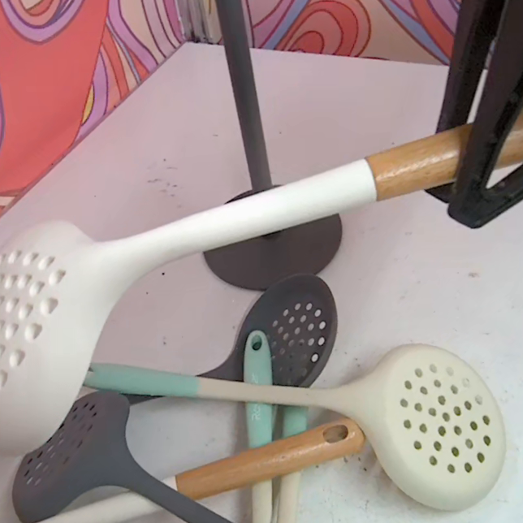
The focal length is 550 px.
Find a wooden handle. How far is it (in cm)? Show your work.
Location: (330, 441)
Edge pixels: (180, 491), (361, 431)
Apparent size = sqrt((361 - 180)**2 + (491 - 431)**2) = 191 px
True size ~ 12.0 cm
Distance from the camera = focal length * true size / apparent size = 550 * 12.0 / 191 = 34.6 cm
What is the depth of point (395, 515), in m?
0.354
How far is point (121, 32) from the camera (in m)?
0.811
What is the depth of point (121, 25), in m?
0.807
